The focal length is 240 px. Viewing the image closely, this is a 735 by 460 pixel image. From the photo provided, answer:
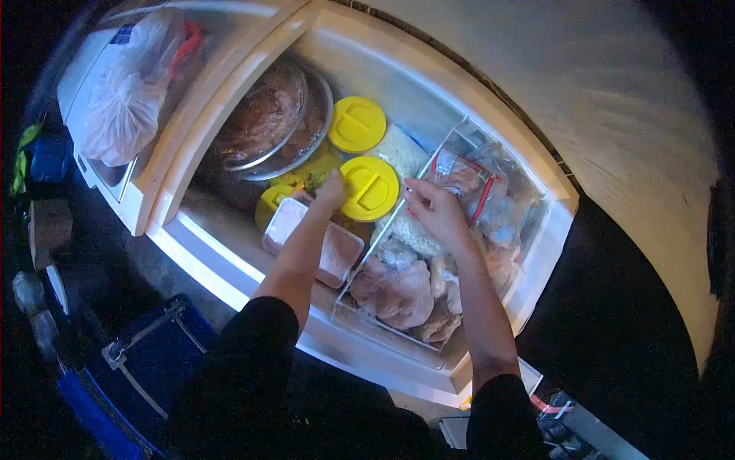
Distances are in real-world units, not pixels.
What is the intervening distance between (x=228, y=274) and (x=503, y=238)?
563 mm

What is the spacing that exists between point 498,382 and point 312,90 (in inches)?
30.89

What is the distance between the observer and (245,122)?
491 millimetres

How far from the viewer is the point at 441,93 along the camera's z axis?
0.412 metres

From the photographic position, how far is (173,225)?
35.7 centimetres

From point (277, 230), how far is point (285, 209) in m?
0.055

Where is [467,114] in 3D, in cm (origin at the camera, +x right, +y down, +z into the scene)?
(21.6, -27.0, 41.7)

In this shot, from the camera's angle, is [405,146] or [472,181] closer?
[472,181]

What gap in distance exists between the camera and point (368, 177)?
0.573 metres

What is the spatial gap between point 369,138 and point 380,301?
434mm

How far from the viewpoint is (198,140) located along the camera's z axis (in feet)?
1.066

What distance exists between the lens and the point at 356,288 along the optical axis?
1.579ft

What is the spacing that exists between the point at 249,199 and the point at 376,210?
1.258ft

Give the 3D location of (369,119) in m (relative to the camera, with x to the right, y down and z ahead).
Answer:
(0.007, -0.335, 0.591)

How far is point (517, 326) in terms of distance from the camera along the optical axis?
0.446 metres

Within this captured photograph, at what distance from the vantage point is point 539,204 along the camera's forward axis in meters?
0.477

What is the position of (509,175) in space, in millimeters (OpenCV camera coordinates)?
(310, -142, 431)

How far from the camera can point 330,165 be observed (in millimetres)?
693

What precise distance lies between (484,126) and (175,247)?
0.677 meters
